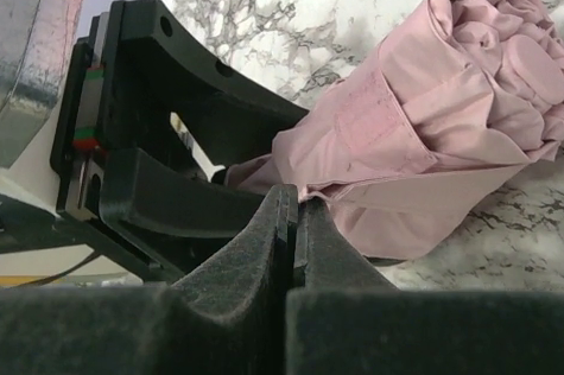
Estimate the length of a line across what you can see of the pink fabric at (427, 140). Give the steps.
True span ≈ 5.7 cm
Edge pixels: (361, 65), (479, 200)
Apparent span = √((479 − 361)² + (200 − 65)²) = 179 px
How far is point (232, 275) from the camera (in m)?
0.083
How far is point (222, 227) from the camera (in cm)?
17.8
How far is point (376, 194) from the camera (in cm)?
16.0
